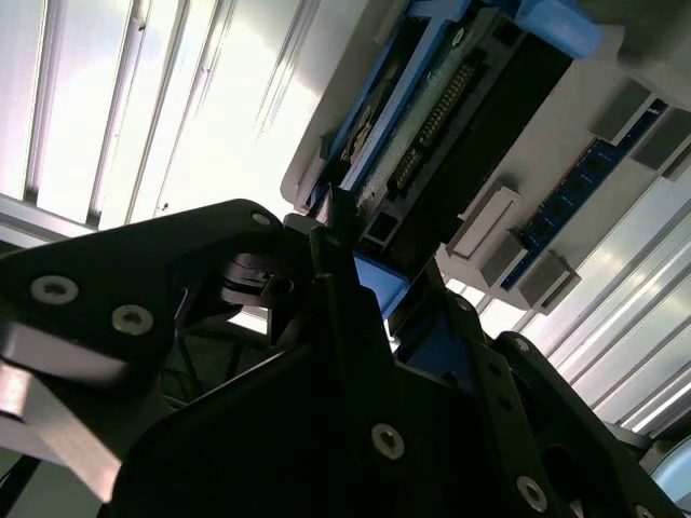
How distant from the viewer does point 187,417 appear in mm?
66

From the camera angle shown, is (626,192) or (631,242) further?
(631,242)

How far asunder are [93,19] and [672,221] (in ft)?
1.257

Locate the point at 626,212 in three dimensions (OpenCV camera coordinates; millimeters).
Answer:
(192, -30, 288)

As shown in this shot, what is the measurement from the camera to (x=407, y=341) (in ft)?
0.431

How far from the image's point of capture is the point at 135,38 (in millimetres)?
232

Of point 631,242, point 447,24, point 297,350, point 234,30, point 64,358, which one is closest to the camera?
point 64,358

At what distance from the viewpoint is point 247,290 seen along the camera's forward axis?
0.364ft

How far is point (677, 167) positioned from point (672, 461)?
27.8cm

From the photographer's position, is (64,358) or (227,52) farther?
(227,52)

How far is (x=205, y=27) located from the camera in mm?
230

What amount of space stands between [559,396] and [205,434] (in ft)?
0.287

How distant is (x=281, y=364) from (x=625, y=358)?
1.240ft

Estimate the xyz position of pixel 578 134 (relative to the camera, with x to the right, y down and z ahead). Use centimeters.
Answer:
(14.1, -7.3, 25.4)

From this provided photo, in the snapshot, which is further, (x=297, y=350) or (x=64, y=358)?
(x=297, y=350)

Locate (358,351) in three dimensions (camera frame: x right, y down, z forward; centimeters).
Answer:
(0.3, 1.8, 8.3)

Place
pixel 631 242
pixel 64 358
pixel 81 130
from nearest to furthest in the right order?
pixel 64 358
pixel 81 130
pixel 631 242

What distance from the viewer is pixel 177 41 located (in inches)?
9.19

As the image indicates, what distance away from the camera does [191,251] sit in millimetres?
91

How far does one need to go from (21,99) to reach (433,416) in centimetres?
29.0

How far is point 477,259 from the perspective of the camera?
0.954 ft

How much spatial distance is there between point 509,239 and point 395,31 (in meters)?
0.150

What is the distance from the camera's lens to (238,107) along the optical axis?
0.251m
